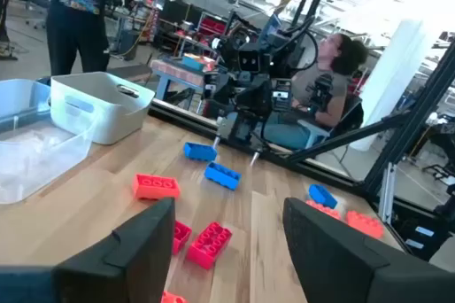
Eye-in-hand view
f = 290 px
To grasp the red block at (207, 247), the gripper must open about 3.3 cm.
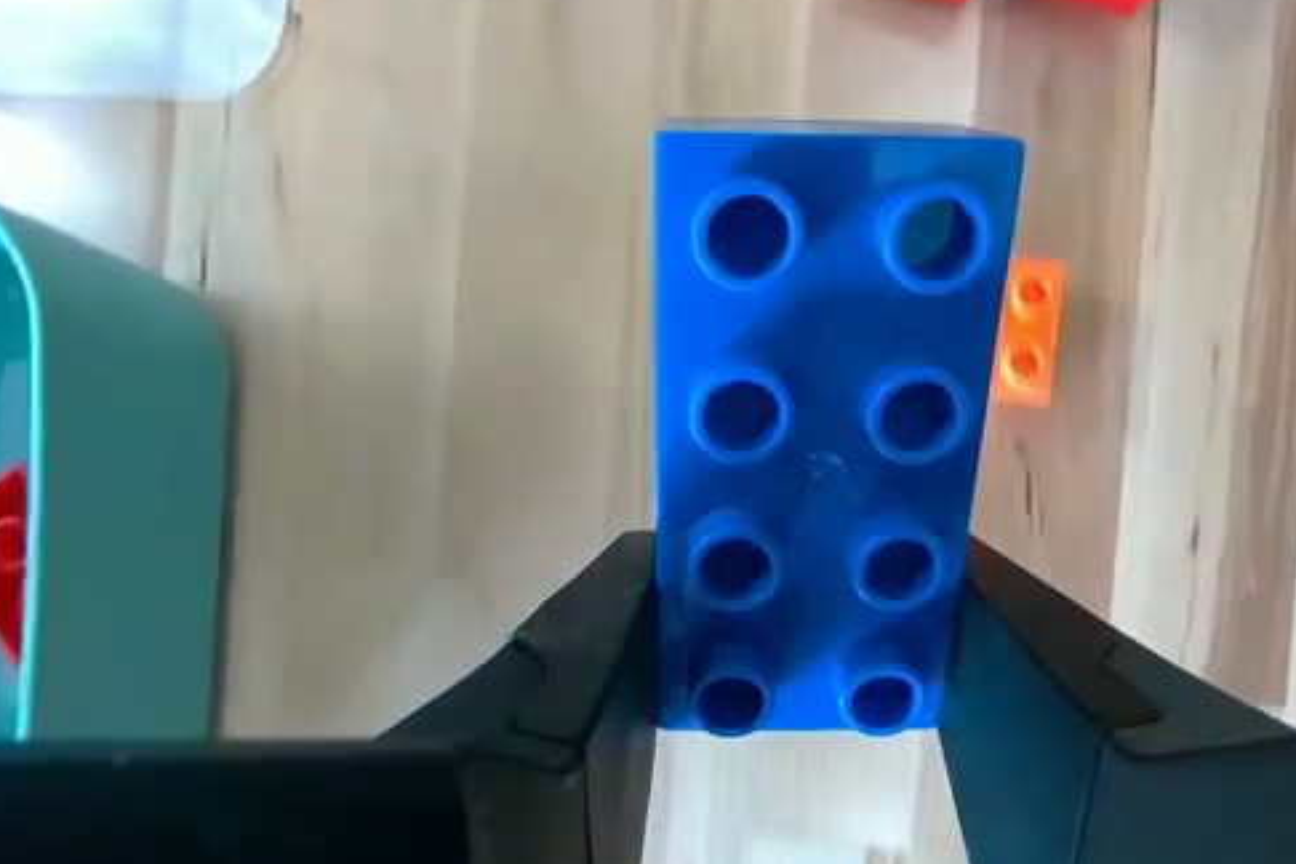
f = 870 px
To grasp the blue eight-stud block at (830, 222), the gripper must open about 3.0 cm.
